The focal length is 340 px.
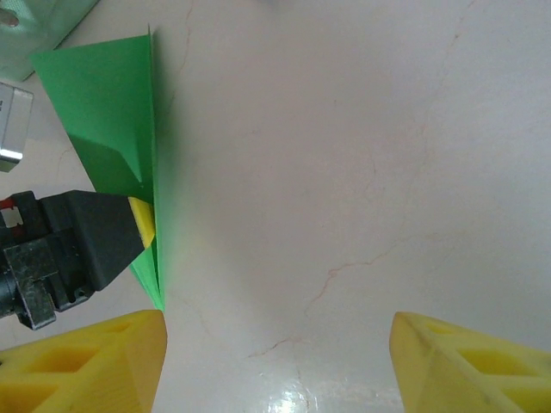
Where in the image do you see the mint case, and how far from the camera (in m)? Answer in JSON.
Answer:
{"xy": [52, 17], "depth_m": 0.292}

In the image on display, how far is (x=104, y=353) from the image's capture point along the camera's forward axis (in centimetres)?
6.8

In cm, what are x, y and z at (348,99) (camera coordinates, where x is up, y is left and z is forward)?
(5.2, -3.6, 16.2)

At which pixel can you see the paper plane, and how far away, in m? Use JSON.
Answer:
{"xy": [108, 95], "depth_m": 0.252}

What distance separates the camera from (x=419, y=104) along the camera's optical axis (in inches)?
5.65

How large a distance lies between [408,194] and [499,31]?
0.227 ft

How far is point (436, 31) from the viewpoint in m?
0.138

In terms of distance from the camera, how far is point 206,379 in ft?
0.757

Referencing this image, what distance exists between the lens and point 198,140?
0.225 meters

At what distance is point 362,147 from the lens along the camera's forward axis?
15.9 cm

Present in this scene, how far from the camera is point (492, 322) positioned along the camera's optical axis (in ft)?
0.429

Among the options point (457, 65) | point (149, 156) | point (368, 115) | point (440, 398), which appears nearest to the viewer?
point (440, 398)

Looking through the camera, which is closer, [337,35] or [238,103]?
[337,35]

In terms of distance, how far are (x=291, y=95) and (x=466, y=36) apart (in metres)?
0.083

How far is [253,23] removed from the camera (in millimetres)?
194

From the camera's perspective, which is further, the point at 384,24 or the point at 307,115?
the point at 307,115

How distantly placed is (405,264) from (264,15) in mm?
153

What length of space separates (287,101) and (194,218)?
0.101 metres

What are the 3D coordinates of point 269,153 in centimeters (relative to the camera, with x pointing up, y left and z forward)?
(3.0, 0.2, 19.1)
